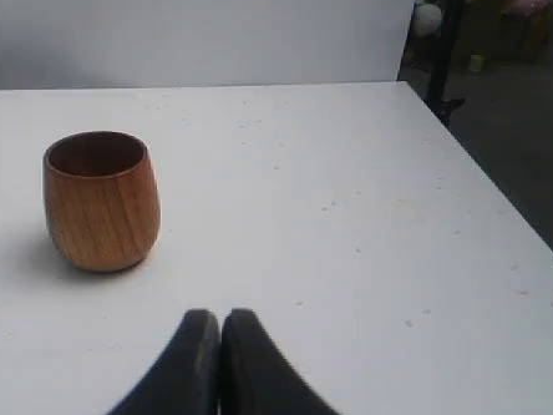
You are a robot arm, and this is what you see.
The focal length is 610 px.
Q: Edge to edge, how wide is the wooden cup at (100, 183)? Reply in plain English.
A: The wooden cup at (100, 183) has a width of 7.3 centimetres.
